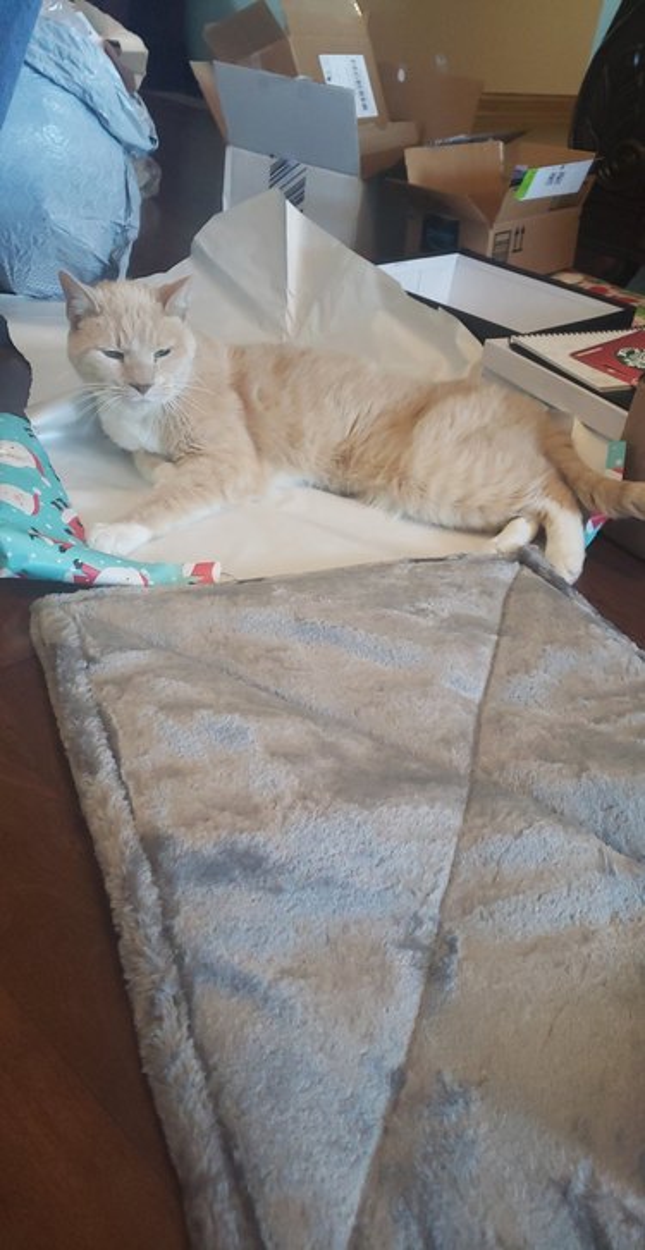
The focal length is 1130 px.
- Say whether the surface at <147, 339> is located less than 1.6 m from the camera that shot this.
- Yes
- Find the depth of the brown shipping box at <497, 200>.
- 1.61 m
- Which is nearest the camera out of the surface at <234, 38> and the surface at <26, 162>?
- The surface at <26, 162>
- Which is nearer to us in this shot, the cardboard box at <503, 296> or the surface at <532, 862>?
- The surface at <532, 862>
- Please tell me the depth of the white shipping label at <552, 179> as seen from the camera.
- 1.58 m
